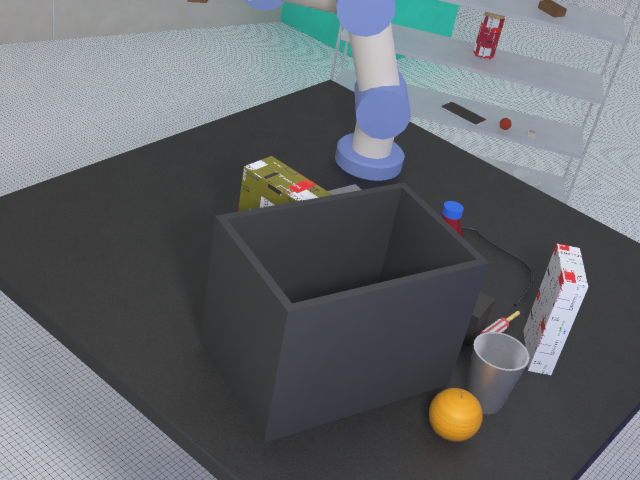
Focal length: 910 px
Which object, the screwdriver at <500, 324> or the spot at <299, 455>, has more distance to the camera? Reply in plain English.
The screwdriver at <500, 324> is farther.
distance from camera to the cup at <490, 377>? Reply in plain English.
Around 1.2 meters.
How long would a straight line from the spot at <398, 34> to the screwdriver at <500, 324> be? Reply in plain English.
About 1.8 meters, straight-line.
Please determine how far apart the cup at <490, 377> and the spot at <507, 323> are. Reply in plain English.
My estimate is 0.2 meters.
What's the distance to the box at <555, 308> from the camera position? Reply in plain English.
Its depth is about 1.3 meters.
From where this photo was taken, how far away is the spot at <507, 323>? Reply in plain English.
1.4 meters or so.
Which of the two, the spot at <601, 247> or the spot at <398, 366>, is further from the camera? Reply in plain English.
That would be the spot at <601, 247>.
Is the spot at <398, 34> nearer than 6 meters to the camera or not?
yes
